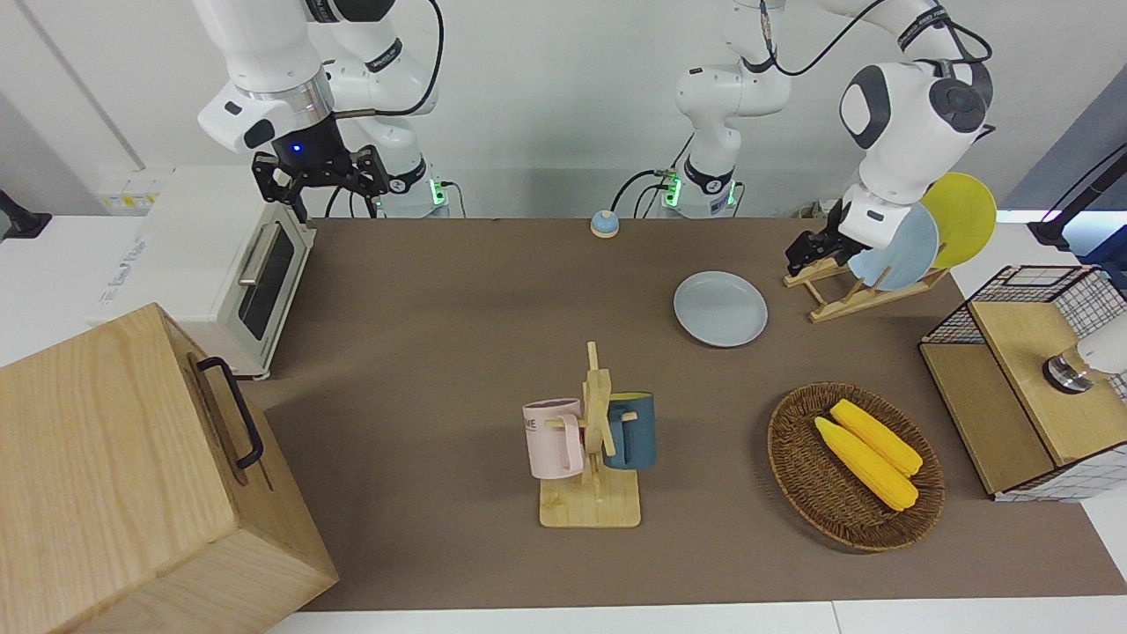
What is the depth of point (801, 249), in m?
0.828
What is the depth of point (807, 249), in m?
0.817
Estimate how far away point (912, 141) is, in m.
0.636
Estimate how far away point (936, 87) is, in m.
0.615
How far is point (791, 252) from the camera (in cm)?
85.4
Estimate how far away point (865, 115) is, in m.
0.686
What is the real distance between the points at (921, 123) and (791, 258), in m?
0.272
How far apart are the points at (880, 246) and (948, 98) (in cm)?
18.8
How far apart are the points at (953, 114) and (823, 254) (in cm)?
27.0
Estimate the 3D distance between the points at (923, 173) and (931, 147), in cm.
3.8
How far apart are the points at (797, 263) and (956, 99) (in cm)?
29.7
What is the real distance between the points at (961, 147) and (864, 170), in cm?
11.1
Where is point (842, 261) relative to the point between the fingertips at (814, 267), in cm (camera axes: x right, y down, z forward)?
4.4, -0.9, -0.4
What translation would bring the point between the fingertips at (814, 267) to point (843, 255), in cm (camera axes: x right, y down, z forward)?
4.2, -1.8, -1.3
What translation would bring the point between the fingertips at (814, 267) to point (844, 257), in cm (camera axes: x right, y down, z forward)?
4.5, -1.5, -1.2
